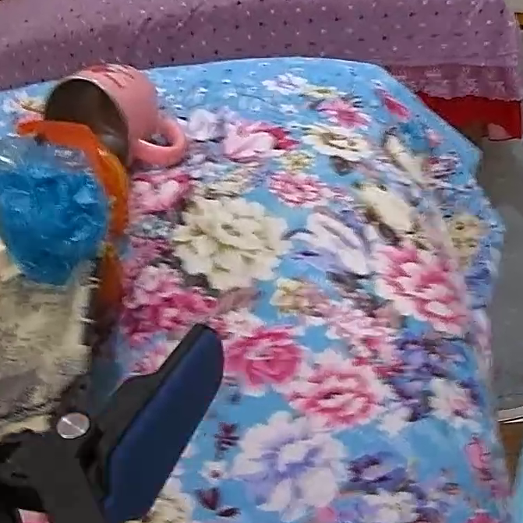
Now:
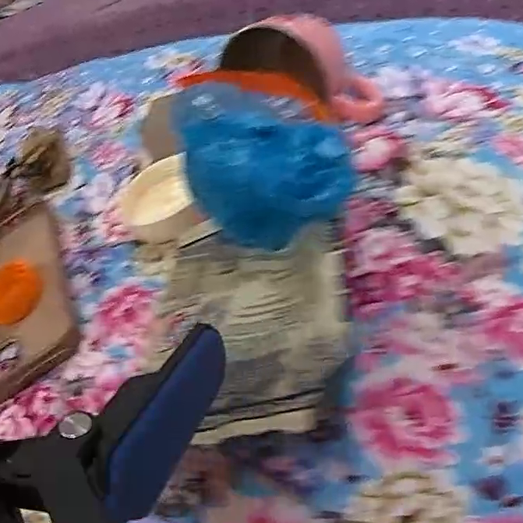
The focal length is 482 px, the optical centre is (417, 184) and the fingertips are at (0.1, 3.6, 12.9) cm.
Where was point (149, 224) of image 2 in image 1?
out of view
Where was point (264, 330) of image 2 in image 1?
[32, 351]
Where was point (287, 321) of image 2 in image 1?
[47, 344]
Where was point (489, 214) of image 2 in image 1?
[247, 251]
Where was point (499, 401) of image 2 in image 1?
[224, 422]
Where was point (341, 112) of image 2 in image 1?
[140, 156]
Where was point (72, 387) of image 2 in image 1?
out of view
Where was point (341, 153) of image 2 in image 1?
[95, 200]
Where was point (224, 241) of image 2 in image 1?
[22, 277]
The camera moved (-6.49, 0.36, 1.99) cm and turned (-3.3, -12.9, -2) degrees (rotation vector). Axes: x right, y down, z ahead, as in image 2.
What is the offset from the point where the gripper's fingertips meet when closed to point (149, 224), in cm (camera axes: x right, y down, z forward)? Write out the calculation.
Same point in image 1: out of view, so can't triangulate
Estimated depth ≈ 21.8 cm
Right of the camera ≈ -13.7 cm
Down from the camera ≈ 2.0 cm
From the fingertips = (right, down, depth) - fingertips = (-13.7, 2.0, 21.8) - (0.1, 3.6, 12.9) = (-13.8, -1.6, 8.9) cm
Would the fingertips close on that exact spot? no
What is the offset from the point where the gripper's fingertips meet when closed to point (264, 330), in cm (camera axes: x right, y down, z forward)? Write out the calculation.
Same point in image 1: (32, 351)
Lens distortion: too large to triangulate
Estimated depth ≈ 14.4 cm
Right of the camera ≈ -4.9 cm
Down from the camera ≈ 4.7 cm
From the fingertips = (right, down, depth) - fingertips = (-4.9, 4.7, 14.4) - (0.1, 3.6, 12.9) = (-5.0, 1.1, 1.5) cm
Would the fingertips close on that exact spot? no
